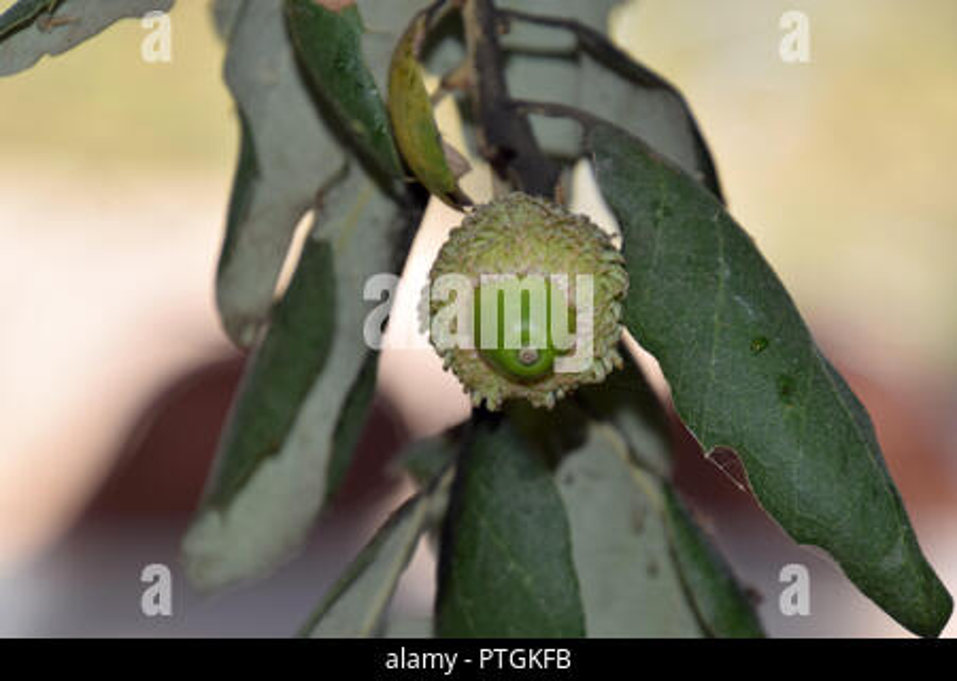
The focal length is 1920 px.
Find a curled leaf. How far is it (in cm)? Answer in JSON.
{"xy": [422, 120], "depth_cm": 17.4}
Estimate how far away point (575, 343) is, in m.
0.176
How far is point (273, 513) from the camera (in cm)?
22.1
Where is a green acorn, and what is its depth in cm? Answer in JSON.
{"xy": [526, 303], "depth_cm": 17.4}
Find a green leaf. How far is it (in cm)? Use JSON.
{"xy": [298, 392], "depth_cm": 21.3}
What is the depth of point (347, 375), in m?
0.218
